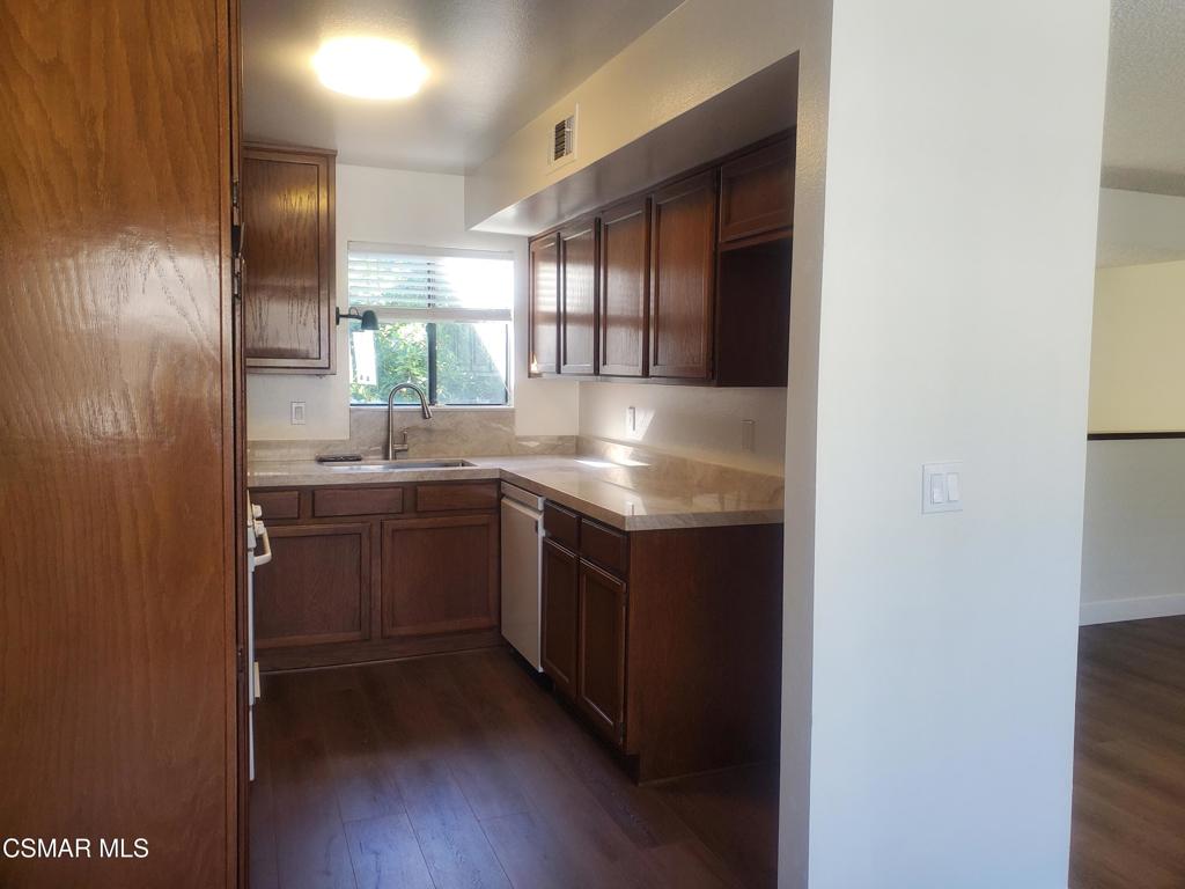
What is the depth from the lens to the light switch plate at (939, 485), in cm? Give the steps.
Opposite edges: (942, 463), (942, 512)
Actual size across the view: about 11.5 cm
Apparent size = 512 - 463 = 49 px
Focal length: about 890 px
Distance from the camera = focal length * actual size / apparent size = 890 * 11.5 / 49 = 208.9 cm
